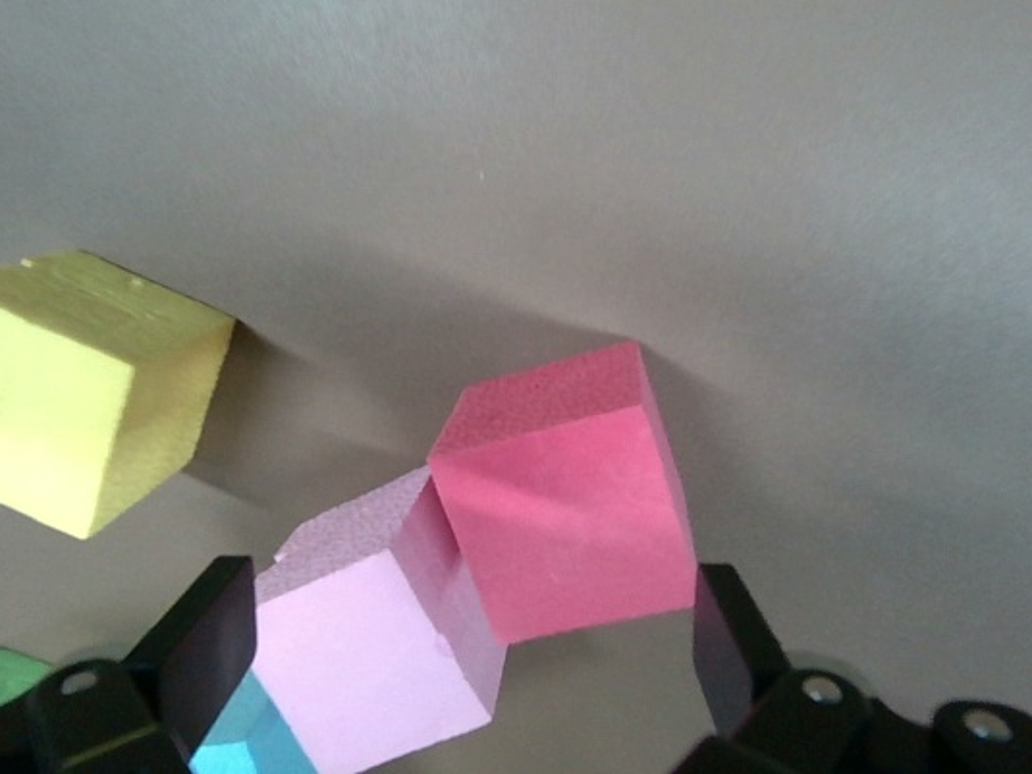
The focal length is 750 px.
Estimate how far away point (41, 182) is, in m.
0.256
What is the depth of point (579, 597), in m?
0.202
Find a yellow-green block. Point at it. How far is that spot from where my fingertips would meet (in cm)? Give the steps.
Where the fingertips would meet: pixel (476, 601), depth ≈ 16.4 cm
Yellow-green block: pixel (56, 390), depth ≈ 20.7 cm
Forward = object depth - fingertip depth = 20.7 - 16.4 = 4.3 cm
Right of the fingertips ≈ -12.0 cm
Down from the fingertips ≈ -4.2 cm
Total distance = sqrt(forward^2 + right^2 + down^2) = sqrt(4.3^2 + (-12.0)^2 + (-4.2)^2) = 13.4 cm
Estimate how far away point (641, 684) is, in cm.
27.5
